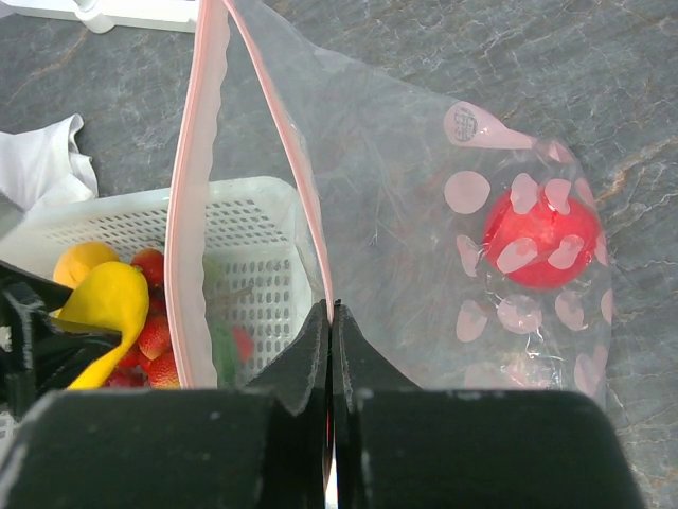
Q1. The spot at <638, 31> is how far from the camera (m)? Return JSON.
A1. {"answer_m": 0.352}

Q2. Estimate depth: the spot at <631, 210>. (in m) Return JSON.
A2. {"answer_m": 0.331}

Q3. Which one is more distant from the lens: the spot at <302, 348> or the spot at <607, 50>? Return JSON.
A3. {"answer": "spot at <607, 50>"}

Q4. What's the length of the vector from the spot at <270, 140> to the spot at <302, 348> (m)? Return JSON.
A4. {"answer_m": 0.381}

Q5. Would you say the spot at <458, 494> or the spot at <270, 140> is farther from the camera? Return JSON.
A5. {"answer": "spot at <270, 140>"}

Q6. the depth at the spot at <628, 156> (m)? Return JSON.
A6. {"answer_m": 0.338}

